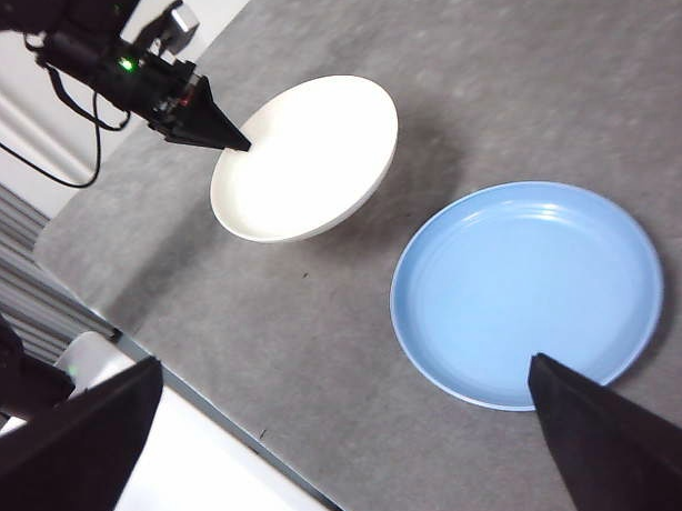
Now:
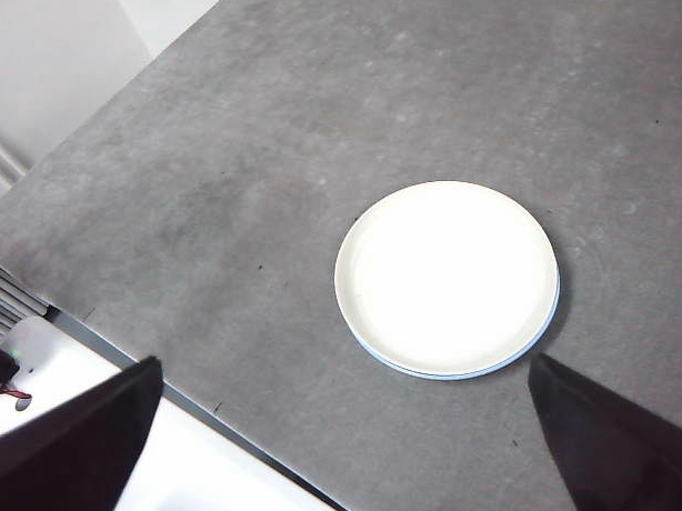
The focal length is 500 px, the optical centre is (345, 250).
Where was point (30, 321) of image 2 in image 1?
[86, 338]
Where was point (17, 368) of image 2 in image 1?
[73, 386]
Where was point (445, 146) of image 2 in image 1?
[512, 121]
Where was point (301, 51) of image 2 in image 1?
[346, 29]
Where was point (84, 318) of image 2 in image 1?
[134, 334]
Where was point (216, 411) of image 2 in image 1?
[261, 438]
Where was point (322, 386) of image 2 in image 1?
[373, 412]
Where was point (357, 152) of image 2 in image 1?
[408, 138]
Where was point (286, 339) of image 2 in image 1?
[333, 356]
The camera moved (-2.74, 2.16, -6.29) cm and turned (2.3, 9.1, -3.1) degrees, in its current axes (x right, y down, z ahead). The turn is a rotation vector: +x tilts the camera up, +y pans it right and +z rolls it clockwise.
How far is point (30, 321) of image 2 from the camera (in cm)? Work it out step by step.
Same point in image 1: (86, 338)
Lens distortion: small
With the camera's turn undone = (86, 338) rotated by (-2.3, -9.1, 3.1) degrees = (-33, 351)
Shift in x = -33 - 30 = -63 px
Pixels from centre = -33 - 345 = -378 px
Depth = (focal length × move right - pixels from centre × move ahead) / shift = (500 × (-2.74) - (-378) × (-6.29)) / (-63) = (-1370 - 2377.62) / (-63) = -3747.62 / (-63) = 59.5 cm
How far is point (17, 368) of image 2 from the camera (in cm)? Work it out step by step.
Same point in image 1: (73, 386)
Lens distortion: small
With the camera's turn undone = (73, 386) rotated by (-2.3, -9.1, 3.1) degrees = (-54, 405)
Shift in x = -54 - 17 = -71 px
Pixels from centre = -54 - 345 = -399 px
Depth = (focal length × move right - pixels from centre × move ahead) / shift = (500 × (-2.74) - (-399) × (-6.29)) / (-71) = (-1370 - 2509.71) / (-71) = -3879.71 / (-71) = 54.6 cm
